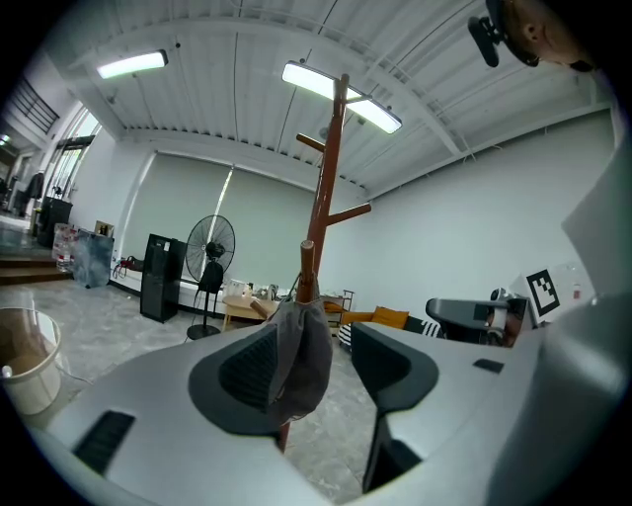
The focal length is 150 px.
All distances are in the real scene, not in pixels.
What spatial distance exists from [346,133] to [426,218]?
1.647m

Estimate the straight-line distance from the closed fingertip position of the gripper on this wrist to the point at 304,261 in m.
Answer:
0.098

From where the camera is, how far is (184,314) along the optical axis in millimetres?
1637

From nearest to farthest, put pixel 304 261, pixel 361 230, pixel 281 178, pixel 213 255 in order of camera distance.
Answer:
pixel 304 261 < pixel 213 255 < pixel 281 178 < pixel 361 230

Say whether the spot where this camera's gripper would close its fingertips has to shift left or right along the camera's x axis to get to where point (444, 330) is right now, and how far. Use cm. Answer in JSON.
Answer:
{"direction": "right", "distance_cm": 16.5}

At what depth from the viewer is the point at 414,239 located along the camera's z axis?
197.2 cm

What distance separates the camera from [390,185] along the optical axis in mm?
2374

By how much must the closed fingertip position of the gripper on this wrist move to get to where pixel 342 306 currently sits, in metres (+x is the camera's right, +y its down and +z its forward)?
(0.463, 0.937, 2.490)

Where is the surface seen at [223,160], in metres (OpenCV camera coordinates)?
(-1.638, -1.631, 2.143)

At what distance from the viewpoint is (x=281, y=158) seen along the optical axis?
2.395 meters

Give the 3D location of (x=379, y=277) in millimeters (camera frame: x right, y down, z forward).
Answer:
(1085, 423, 2419)

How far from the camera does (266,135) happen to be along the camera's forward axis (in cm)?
193.9

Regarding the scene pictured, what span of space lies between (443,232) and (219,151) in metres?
3.697

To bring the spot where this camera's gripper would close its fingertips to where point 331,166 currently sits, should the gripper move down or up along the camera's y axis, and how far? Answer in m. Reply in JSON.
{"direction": "up", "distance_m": 0.232}

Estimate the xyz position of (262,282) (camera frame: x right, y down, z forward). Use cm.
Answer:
(-93.5, 51.3, 246.5)

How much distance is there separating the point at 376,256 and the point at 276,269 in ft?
5.983

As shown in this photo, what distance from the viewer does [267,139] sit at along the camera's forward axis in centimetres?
202.9

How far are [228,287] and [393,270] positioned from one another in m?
2.588

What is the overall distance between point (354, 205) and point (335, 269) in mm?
1404

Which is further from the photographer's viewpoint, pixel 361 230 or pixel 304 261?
pixel 361 230

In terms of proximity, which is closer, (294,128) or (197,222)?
(294,128)

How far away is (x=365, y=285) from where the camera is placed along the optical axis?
8.745 feet

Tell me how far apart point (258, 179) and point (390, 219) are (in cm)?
251.4

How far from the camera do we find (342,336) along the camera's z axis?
184.3 cm

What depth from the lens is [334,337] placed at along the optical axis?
7.280ft

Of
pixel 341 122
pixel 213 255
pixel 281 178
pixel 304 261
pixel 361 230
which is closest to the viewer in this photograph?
pixel 304 261

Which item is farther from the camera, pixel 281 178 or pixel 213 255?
pixel 281 178
